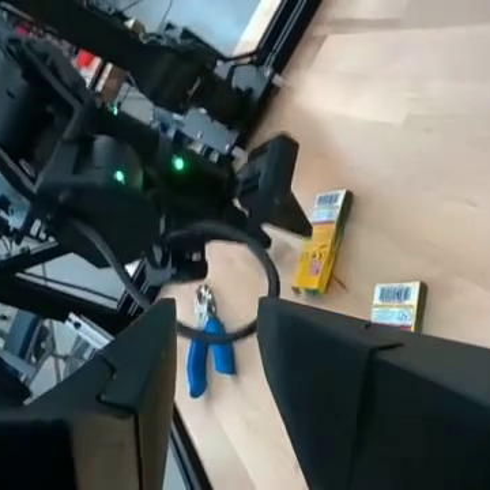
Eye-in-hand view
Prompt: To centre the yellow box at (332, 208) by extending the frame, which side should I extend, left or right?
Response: right

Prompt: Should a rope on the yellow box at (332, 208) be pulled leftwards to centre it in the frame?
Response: yes

